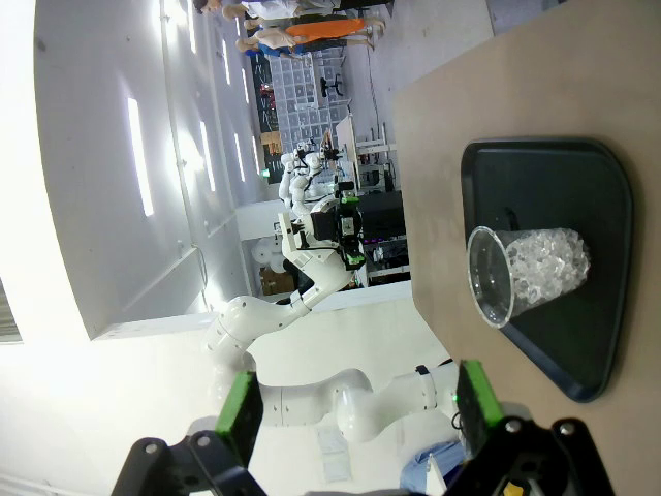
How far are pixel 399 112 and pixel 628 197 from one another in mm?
728

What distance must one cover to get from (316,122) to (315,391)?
6367 millimetres

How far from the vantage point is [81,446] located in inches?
82.46

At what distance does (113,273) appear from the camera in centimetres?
234.2

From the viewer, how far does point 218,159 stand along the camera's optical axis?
17.556ft

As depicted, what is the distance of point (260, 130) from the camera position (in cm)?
681.5

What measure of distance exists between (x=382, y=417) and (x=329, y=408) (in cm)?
14.6

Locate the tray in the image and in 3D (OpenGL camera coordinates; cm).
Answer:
(578, 176), at (23.7, 8.0, -29.1)

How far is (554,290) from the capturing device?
295 millimetres

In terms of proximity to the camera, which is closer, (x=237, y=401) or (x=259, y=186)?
(x=237, y=401)

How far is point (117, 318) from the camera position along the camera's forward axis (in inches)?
90.37

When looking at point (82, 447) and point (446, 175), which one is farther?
point (82, 447)

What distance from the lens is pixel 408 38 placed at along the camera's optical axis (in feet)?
9.258

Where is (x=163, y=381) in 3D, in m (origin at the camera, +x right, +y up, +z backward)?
(-0.997, -0.728, -1.980)

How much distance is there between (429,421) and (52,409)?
269.1cm

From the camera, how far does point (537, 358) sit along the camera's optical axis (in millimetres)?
398

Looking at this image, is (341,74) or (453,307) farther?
(341,74)

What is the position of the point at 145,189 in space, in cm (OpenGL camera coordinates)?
(-163.5, 62.4, -294.7)
